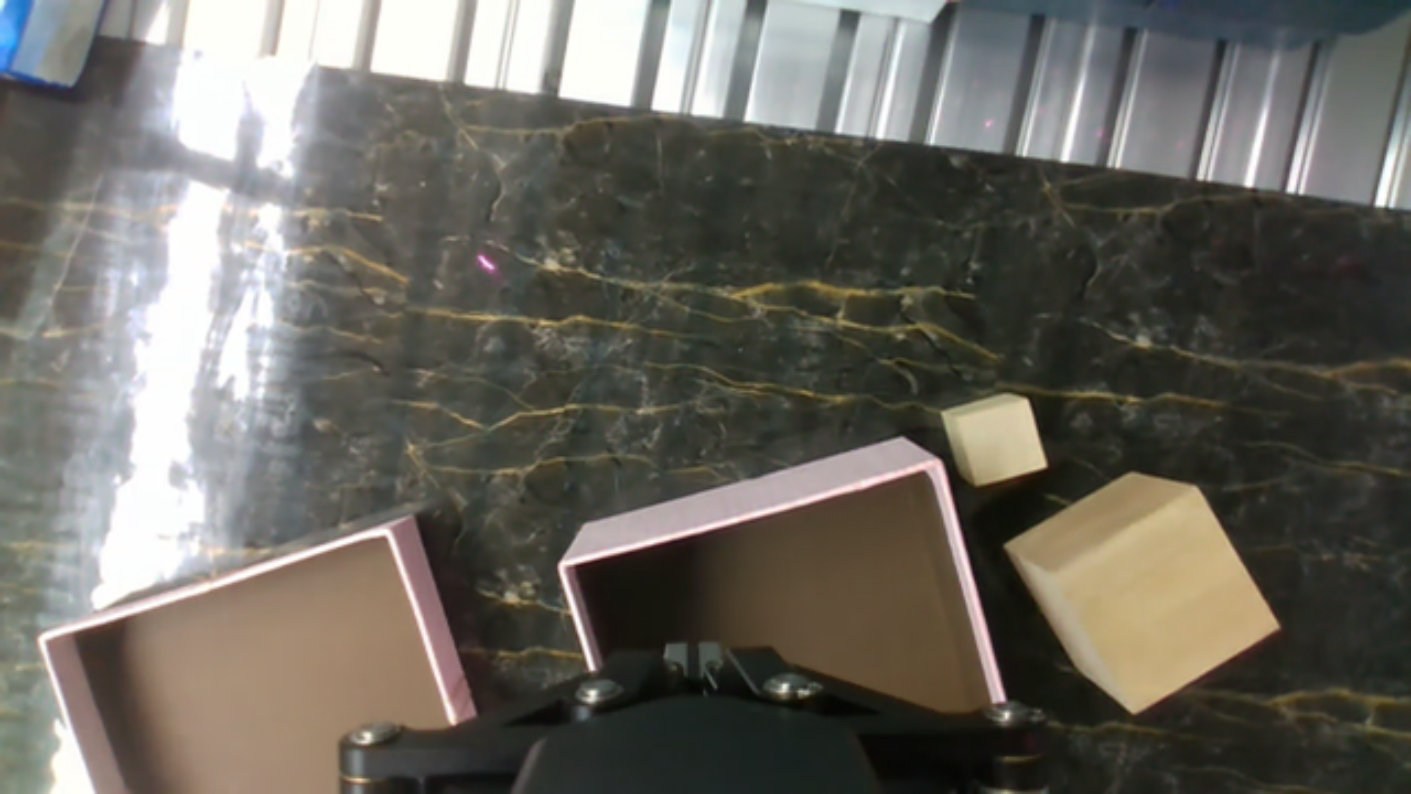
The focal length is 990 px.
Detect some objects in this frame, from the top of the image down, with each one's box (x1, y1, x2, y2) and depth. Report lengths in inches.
1. small wooden cube: [941, 395, 1047, 487], 15.9 in
2. pink open box: [560, 439, 1005, 712], 17.1 in
3. small wooden cube: [1005, 474, 1279, 712], 13.7 in
4. pink open box: [40, 516, 474, 794], 17.2 in

